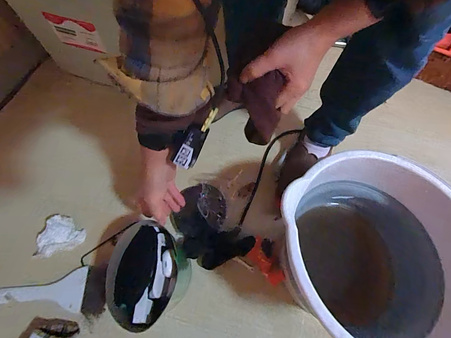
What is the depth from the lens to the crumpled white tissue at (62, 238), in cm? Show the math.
Edges: (36, 235), (86, 235)
Physical size parallel to the image plane ~ 9.6 cm
Size in pixels = 86 - 36 = 50 px
Focal length ~ 250 px
Depth = focal length * physical size / size in pixels = 250 * 9.6 / 50 = 48.0 cm
